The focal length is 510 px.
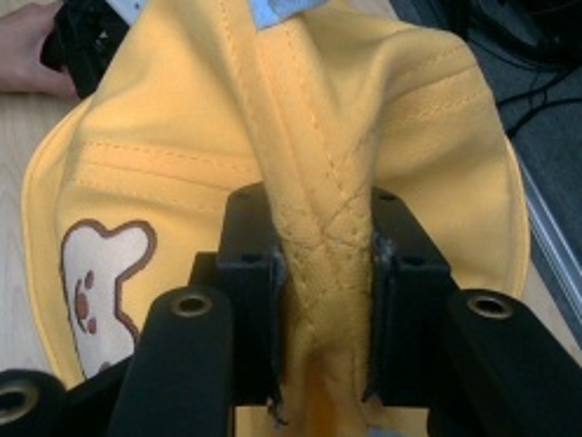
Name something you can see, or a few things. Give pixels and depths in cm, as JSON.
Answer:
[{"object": "yellow hat", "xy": [327, 229], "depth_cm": 9.0}]

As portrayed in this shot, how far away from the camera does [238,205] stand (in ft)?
0.325

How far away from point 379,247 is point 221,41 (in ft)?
0.156

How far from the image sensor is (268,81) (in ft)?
0.299

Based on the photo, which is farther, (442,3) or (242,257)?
(442,3)

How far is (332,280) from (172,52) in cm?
7.1

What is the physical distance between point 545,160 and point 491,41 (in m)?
0.430

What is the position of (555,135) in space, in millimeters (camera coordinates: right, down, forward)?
(756, -241, 1505)

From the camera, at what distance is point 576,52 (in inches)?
64.49

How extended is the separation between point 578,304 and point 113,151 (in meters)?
1.376

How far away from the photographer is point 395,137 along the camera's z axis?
13.0 centimetres

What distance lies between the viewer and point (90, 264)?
117 millimetres

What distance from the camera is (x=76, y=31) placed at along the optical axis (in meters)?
0.403

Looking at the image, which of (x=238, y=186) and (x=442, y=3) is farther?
(x=442, y=3)

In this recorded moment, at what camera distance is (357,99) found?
0.312ft

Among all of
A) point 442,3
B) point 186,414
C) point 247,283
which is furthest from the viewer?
point 442,3

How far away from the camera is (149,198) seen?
0.117 m

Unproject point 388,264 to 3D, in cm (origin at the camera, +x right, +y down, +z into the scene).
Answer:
(1.5, 0.7, 8.2)
